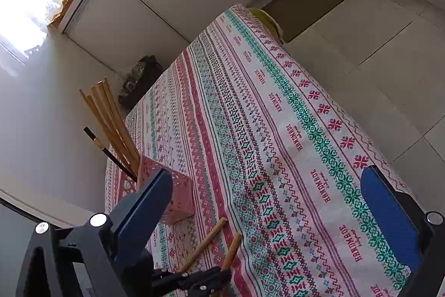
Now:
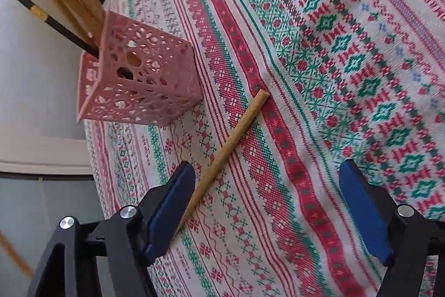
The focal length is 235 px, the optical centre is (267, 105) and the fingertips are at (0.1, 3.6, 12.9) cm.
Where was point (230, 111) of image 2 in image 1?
[207, 225]
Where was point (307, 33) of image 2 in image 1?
[248, 191]
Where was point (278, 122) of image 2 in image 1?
[230, 235]
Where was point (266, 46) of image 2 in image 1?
[229, 193]
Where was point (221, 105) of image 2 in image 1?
[203, 220]
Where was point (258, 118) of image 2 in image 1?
[220, 232]
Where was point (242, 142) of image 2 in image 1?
[211, 243]
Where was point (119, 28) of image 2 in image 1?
[147, 167]
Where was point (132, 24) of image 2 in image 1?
[155, 164]
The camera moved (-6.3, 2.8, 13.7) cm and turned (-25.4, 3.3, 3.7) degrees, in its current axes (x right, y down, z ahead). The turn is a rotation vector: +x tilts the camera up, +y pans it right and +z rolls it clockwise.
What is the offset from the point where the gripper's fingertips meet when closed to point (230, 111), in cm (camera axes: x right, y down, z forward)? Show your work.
Same point in image 1: (207, 225)
Lens distortion: too large to triangulate
Depth by eye ≈ 18.4 cm
Right of the camera = (x − centre x) × depth ÷ focal length = (230 − 267) × 18.4 ÷ 235 = -2.9 cm
Down from the camera = (y − centre y) × depth ÷ focal length = (111 − 105) × 18.4 ÷ 235 = 0.5 cm
Offset = (right, down, depth) − fingertips = (-2.9, 0.5, 18.4) − (0.1, 3.6, 12.9) = (-3.0, -3.1, 5.5) cm
Would closing now pinch that exact spot? no
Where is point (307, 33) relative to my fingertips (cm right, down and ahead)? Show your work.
Same point in image 1: (248, 191)
Lens distortion: small
Corrected for the turn = (248, 191) rotated by (25.4, -3.3, -3.7) degrees = (238, 85)
Parallax in x = 238 − 307 = -69 px
Pixels from centre = 238 − 267 = -29 px
Depth = (focal length × move right − pixels from centre × move ahead) ÷ parallax = (235 × (-6.3) − (-29) × 13.7) ÷ (-69) = (-1480.5 − (-397.3)) ÷ (-69) = -1083.2 ÷ (-69) = 15.7 cm
Right of the camera ≈ 2.8 cm
Down from the camera ≈ -5.0 cm
Offset = (right, down, depth) − fingertips = (2.8, -5.0, 15.7) − (0.1, 3.6, 12.9) = (2.7, -8.6, 2.8) cm
Would closing now pinch that exact spot? no
